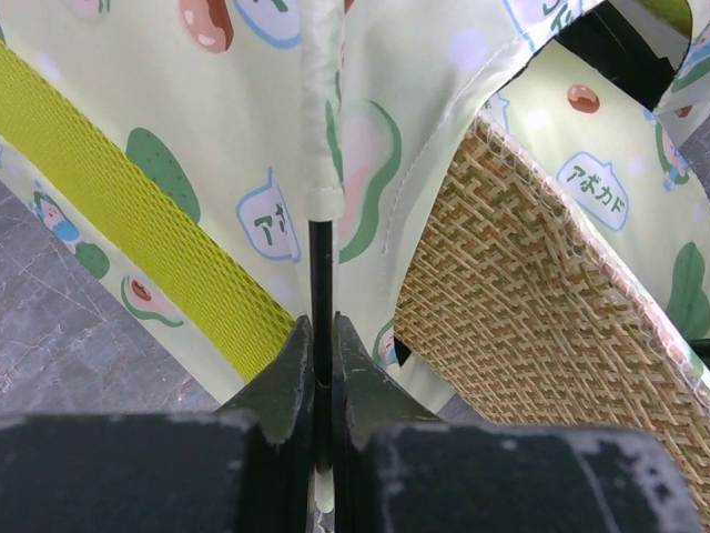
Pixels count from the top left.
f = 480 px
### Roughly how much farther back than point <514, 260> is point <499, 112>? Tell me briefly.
Point <499, 112> is farther from the camera than point <514, 260> by 9.5 cm.

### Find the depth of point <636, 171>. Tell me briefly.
From where the picture was taken, point <636, 171> is about 26.6 cm away.

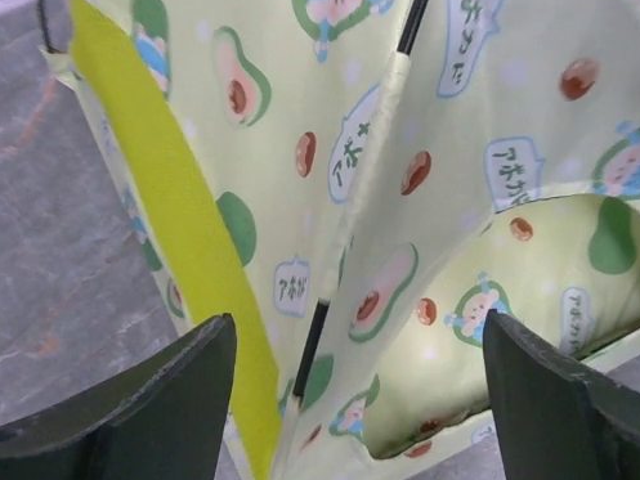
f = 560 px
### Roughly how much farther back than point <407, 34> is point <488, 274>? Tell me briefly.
Point <488, 274> is farther from the camera than point <407, 34> by 22.2 cm.

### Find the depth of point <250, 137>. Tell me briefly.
From where the picture was taken, point <250, 137> is about 24.2 cm away.

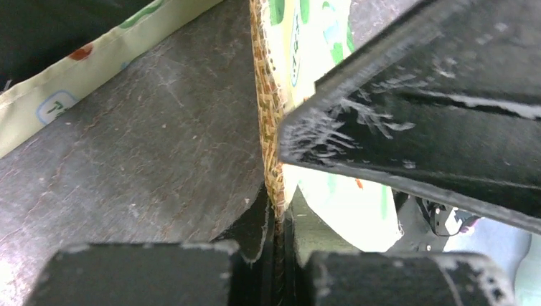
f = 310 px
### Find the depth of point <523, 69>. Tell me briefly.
From where the picture was taken, point <523, 69> is about 6.0 cm away.

